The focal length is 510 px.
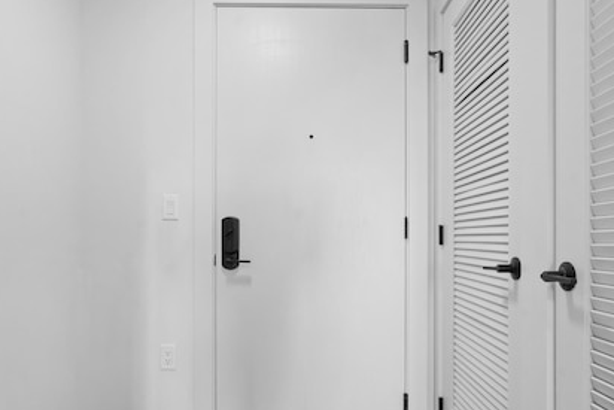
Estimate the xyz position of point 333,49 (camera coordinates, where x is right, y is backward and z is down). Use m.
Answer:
(0.13, -2.45, -0.73)

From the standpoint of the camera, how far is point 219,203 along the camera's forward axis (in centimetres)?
240

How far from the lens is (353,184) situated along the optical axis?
2402 mm

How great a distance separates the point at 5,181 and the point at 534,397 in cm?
186

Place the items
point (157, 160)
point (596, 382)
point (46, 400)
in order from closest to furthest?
1. point (596, 382)
2. point (46, 400)
3. point (157, 160)

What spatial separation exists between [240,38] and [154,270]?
3.86 ft

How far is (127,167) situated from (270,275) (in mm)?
844

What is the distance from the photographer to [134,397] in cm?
233

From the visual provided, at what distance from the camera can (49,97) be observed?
216cm

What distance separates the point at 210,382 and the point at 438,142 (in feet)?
5.04

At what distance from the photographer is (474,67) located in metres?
1.95

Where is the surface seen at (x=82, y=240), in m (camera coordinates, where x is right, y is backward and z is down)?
(-1.06, -2.40, 0.17)

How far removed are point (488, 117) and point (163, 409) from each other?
6.24ft

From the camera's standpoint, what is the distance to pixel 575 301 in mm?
1138

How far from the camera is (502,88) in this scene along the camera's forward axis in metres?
1.65

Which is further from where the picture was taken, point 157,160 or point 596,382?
point 157,160

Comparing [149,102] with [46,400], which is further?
[149,102]

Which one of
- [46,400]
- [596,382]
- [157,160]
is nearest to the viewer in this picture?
[596,382]

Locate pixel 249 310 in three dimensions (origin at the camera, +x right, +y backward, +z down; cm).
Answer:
(-27, -236, 50)

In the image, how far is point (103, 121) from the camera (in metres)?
2.43

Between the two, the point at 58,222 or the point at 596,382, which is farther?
the point at 58,222

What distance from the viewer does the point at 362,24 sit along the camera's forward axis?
2.46 meters

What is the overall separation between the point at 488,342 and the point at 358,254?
0.80 m
